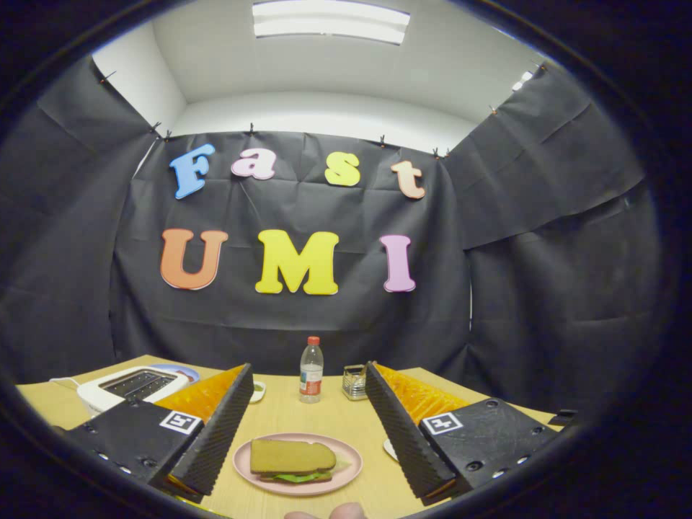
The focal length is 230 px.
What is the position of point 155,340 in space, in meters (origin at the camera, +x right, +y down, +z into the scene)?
(-0.815, 0.408, 0.688)

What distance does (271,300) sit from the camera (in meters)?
0.921

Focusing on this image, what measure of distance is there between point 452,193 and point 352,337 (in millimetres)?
1102

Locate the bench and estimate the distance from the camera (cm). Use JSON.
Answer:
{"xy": [284, 415], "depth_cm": 43.3}

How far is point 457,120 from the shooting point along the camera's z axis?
165.1cm

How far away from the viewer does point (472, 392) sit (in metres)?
0.518

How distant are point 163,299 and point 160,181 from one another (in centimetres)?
71.9

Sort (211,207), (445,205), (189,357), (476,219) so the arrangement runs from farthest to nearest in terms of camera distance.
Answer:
(445,205)
(476,219)
(211,207)
(189,357)

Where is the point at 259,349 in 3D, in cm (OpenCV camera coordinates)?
(-35.0, 43.1, 84.4)

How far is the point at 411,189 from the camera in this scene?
4.065ft

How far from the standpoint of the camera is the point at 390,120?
1458 millimetres

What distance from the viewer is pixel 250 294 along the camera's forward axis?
0.900 m

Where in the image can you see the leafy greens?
(298, 478)

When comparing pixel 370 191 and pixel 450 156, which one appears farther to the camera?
pixel 450 156

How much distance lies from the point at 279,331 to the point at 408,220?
880mm

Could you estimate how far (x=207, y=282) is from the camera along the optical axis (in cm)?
85.1

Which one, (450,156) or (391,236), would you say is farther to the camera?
(450,156)

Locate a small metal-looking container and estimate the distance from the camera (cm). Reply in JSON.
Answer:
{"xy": [354, 382], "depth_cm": 56.1}

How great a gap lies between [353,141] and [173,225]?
114.9 centimetres

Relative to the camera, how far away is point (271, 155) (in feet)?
3.600

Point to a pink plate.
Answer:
(349, 469)
